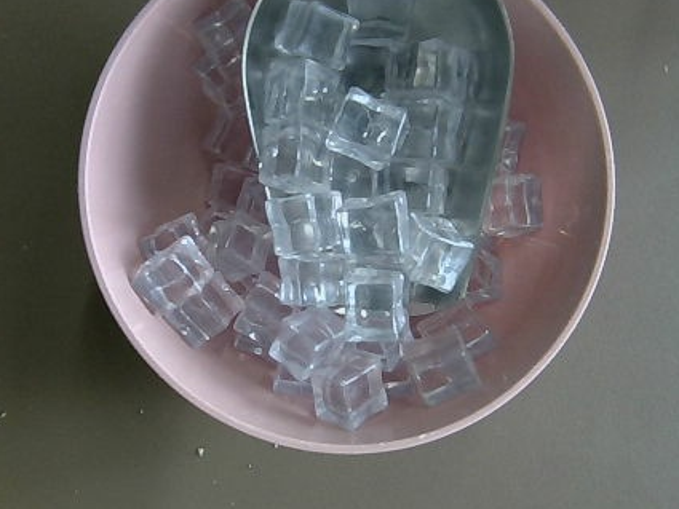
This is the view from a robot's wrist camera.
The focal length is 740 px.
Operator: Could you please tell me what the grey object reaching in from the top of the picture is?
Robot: A metal scoop
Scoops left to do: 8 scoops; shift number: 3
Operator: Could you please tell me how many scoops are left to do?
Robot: There are 8 scoops left to do.
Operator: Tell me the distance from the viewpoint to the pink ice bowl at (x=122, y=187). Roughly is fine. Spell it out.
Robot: Twenty-nine centimetres.
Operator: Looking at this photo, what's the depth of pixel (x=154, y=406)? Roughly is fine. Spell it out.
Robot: Thirty-six centimetres.
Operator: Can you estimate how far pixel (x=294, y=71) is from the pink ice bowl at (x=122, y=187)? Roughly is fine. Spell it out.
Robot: Eight centimetres.
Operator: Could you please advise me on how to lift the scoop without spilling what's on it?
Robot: Keep the scoop level and raise it slowly so the cubes don't slide off.
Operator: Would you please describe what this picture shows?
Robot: A metal scoop loaded with clear ice-like cubes is resting in a round pink bowl that holds more of the cubes, on a grey-brown surface.
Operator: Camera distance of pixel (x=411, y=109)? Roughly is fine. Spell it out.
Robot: Twenty-nine centimetres.
